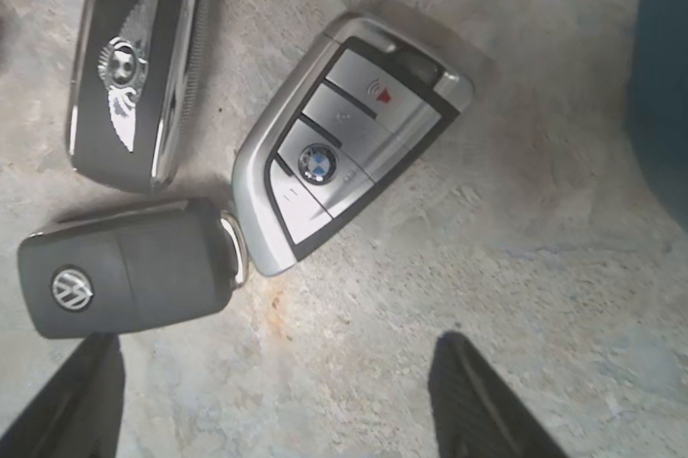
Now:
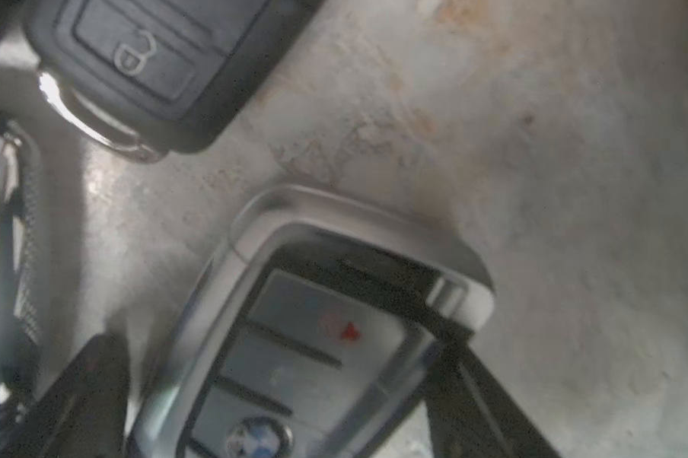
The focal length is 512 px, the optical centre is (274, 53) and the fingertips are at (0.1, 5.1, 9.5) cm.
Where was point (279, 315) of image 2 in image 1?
[345, 78]
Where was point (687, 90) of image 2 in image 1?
out of view
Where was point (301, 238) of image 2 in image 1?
[363, 32]
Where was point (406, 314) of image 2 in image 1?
[419, 91]
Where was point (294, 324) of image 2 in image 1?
[353, 86]
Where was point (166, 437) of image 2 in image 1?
[262, 149]
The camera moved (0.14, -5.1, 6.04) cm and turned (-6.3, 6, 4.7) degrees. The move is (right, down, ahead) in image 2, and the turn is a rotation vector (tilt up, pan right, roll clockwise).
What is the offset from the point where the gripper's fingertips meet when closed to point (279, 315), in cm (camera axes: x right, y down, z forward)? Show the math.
Same point in image 1: (345, 78)
Lens distortion: small
Corrected for the turn = (345, 78) rotated by (6.3, -6, -4.7) degrees = (290, 18)
Disparity in y = 18 − 315 = -297 px
Pixels from centre = 18 − 53 = -35 px
Depth = (focal length × move down − pixels from centre × move ahead) ÷ disparity = (512 × (-5.1) − (-35) × 6.04) ÷ (-297) = (-2611.2 − (-211.4)) ÷ (-297) = -2399.8 ÷ (-297) = 8.1 cm
Right of the camera ≈ 0.1 cm
Down from the camera ≈ 3.8 cm
From the fingertips = (right, down, depth) − fingertips = (0.1, 3.8, 8.1) − (0.1, 5.1, 9.5) = (0.0, -1.3, -1.4) cm
Would closing now pinch that exact spot? maybe
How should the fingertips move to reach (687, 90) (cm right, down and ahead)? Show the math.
Same point in image 1: out of view, so can't triangulate
Depth ≈ 8.9 cm
Right of the camera = (x − centre x) × depth ÷ focal length = (687 − 274) × 8.9 ÷ 512 = 7.2 cm
Down from the camera = (y − centre y) × depth ÷ focal length = (90 − 53) × 8.9 ÷ 512 = 0.6 cm
From the fingertips = (right, down, depth) − fingertips = (7.2, 0.6, 8.9) − (0.1, 5.1, 9.5) = (7.1, -4.5, -0.6) cm
Would closing now pinch that exact spot? no
